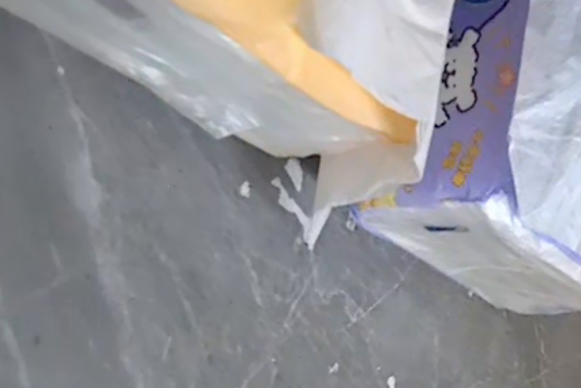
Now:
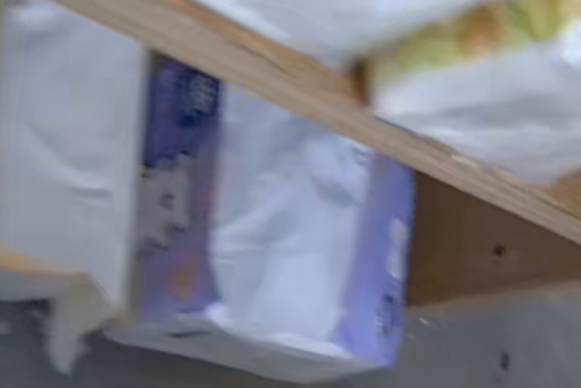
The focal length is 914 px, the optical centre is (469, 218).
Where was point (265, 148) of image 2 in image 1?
[572, 33]
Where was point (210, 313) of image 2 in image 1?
[487, 206]
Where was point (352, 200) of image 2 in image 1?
out of view
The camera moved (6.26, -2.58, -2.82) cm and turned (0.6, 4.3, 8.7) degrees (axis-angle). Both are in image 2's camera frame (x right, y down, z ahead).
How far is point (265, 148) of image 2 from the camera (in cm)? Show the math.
Same point in image 1: (572, 33)
Lens distortion: small, but non-square pixels can throw off triangulation
Estimated depth ≈ 27.0 cm
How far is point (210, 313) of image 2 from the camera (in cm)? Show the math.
Same point in image 1: (487, 206)
Lens distortion: small
Without the rotation = (487, 206) rotated by (-0.6, -4.3, -8.7) degrees = (417, 218)
Shift in x = 417 − 210 = 207 px
Pixels from centre = 417 − 469 = -52 px
Depth = (focal length × move right − pixels from centre × move ahead) ÷ shift = (914 × 6.26 − (-52) × (-2.82)) ÷ 207 = (5721.64 − 146.64) ÷ 207 = 5575 ÷ 207 = 26.9 cm
